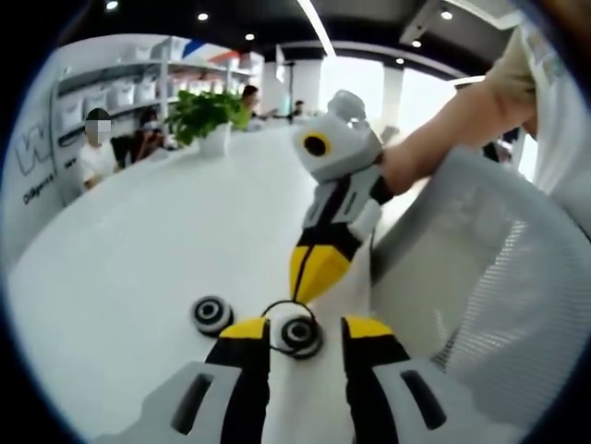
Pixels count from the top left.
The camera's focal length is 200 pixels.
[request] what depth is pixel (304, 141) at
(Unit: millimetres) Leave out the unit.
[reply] 170
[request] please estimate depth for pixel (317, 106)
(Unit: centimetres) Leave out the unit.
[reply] 431.0
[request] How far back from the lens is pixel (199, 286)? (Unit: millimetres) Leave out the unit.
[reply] 206
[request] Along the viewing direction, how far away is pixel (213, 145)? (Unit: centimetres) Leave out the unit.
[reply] 69.3
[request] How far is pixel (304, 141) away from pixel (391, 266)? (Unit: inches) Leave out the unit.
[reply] 7.7
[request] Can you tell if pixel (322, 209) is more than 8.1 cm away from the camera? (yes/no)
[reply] Yes.
